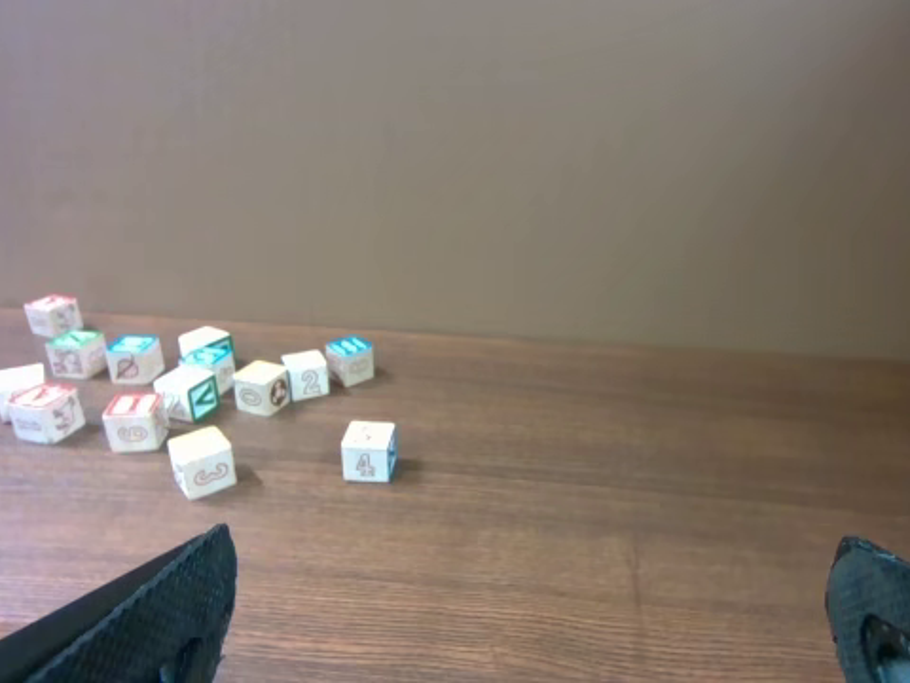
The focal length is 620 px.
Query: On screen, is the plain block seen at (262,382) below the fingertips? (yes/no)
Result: no
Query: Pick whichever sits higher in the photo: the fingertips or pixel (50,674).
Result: the fingertips
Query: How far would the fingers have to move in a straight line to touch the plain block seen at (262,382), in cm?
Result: 42.5 cm
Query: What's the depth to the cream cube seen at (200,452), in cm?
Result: 38.0 cm
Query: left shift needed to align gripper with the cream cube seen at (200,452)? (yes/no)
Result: yes
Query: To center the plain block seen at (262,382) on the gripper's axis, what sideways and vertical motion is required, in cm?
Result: left: 20.8 cm, then down: 15.2 cm
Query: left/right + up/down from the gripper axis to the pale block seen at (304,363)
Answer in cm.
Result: left: 18.7 cm, then down: 15.2 cm
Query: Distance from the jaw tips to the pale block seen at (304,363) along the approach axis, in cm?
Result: 37.1 cm
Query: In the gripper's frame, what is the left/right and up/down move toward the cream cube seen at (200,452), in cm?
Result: left: 20.8 cm, then down: 15.0 cm
